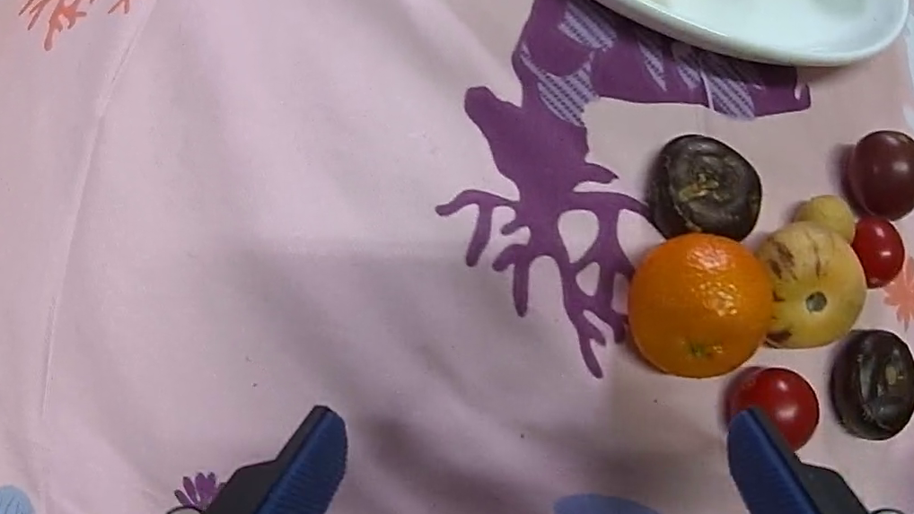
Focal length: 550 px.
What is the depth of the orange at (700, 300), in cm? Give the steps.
Actual size ≈ 4.4 cm
Edge pixels: (700, 233), (700, 377)
Size in the image = 377 - 233 = 144 px
Depth = focal length * actual size / size in the image = 550 * 4.4 / 144 = 16.8 cm
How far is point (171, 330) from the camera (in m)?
0.160
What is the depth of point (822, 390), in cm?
19.2
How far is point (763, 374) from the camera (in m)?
0.176
